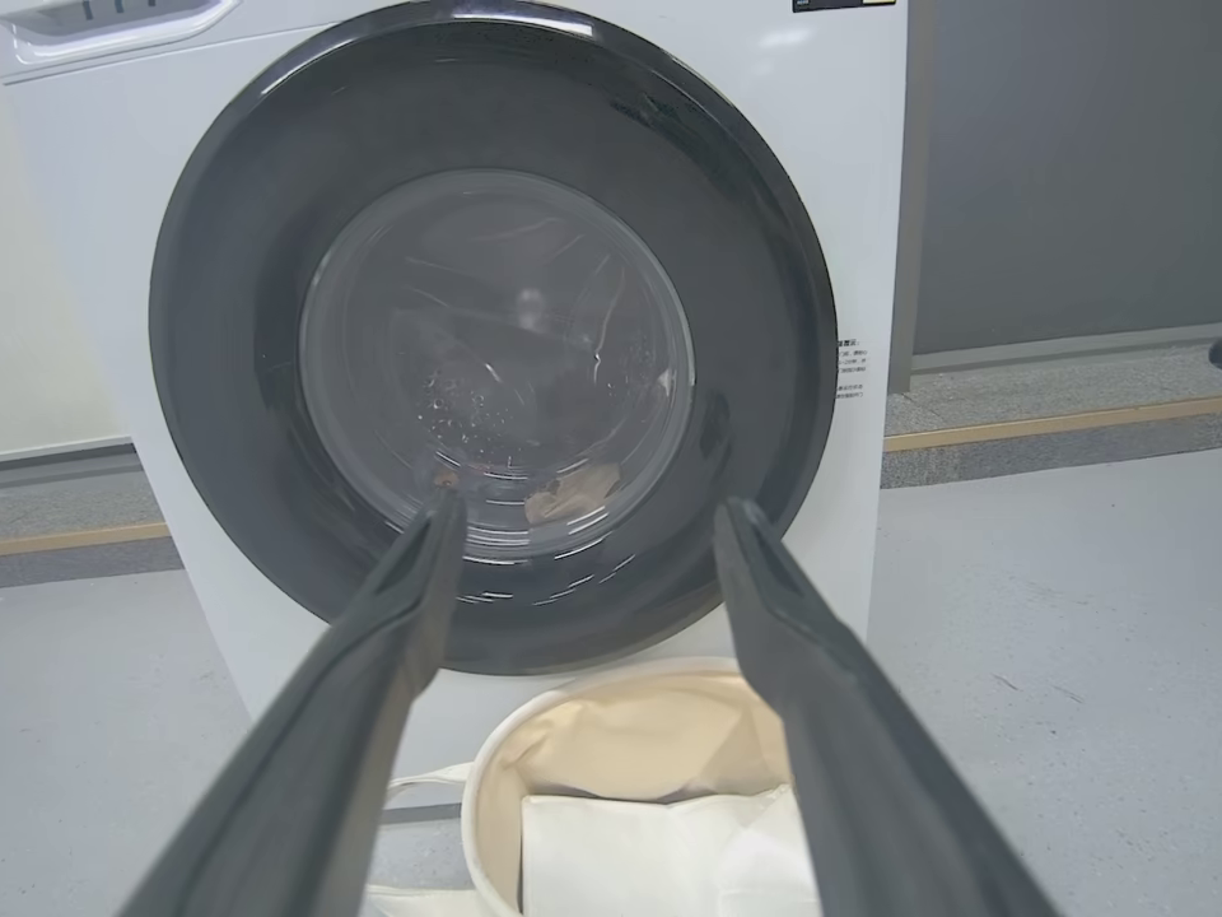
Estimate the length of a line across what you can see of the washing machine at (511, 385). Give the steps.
Actual size ≈ 61.2 cm
Endpoints: (111, 385), (884, 385)
Apparent size = 884 − 111 = 773 px
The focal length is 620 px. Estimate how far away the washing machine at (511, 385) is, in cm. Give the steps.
Depth = focal length × actual size ÷ apparent size = 620 × 61.2 ÷ 773 = 49.1 cm
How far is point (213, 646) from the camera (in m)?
1.051
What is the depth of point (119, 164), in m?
0.418
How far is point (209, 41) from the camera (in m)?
0.394
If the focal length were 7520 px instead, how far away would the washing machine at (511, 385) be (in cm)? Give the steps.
Depth = focal length × actual size ÷ apparent size = 7520 × 61.2 ÷ 773 = 595.4 cm
